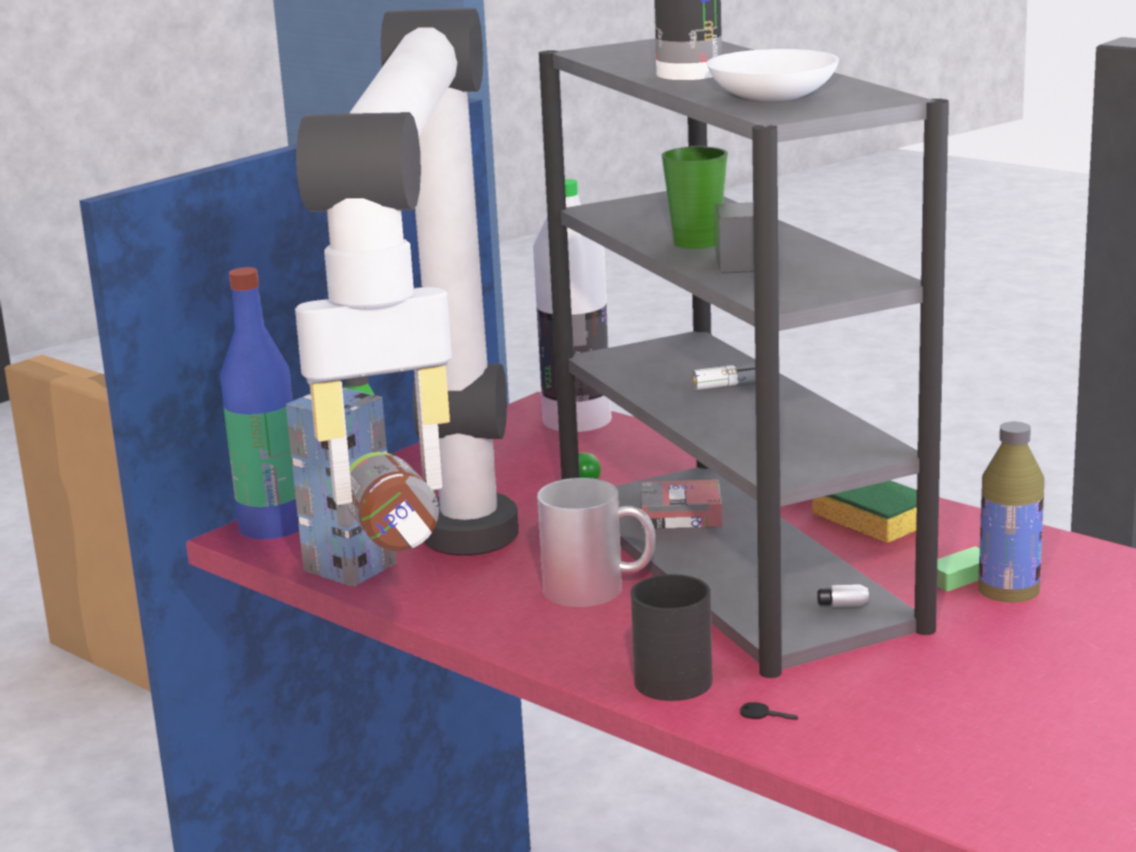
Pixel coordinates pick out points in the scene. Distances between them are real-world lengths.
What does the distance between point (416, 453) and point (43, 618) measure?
5.300ft

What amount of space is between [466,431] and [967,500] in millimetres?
2199

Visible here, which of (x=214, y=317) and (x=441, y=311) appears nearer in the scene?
(x=441, y=311)

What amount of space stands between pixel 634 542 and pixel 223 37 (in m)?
3.663

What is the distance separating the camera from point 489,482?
205.7cm

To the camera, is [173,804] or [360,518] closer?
[360,518]

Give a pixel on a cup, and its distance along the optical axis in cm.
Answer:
(694, 192), 183.4 cm

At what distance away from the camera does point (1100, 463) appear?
3.274 m

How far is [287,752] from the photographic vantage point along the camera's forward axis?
242.6cm

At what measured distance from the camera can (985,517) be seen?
1.875 metres

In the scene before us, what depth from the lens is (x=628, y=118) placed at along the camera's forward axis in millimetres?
6229

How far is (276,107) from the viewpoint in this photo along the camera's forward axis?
547.5 centimetres

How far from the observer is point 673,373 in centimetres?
202.4

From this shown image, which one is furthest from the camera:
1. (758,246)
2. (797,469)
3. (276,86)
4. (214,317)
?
(276,86)

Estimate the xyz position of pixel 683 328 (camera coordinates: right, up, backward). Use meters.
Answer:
(0.313, 0.264, -5.148)

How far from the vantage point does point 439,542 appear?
80.81 inches

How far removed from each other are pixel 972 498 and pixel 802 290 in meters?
2.385

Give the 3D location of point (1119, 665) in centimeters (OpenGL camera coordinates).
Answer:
(51.2, -22.3, -175.7)

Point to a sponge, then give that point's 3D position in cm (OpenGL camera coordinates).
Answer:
(872, 509), at (32.7, -9.0, -203.1)
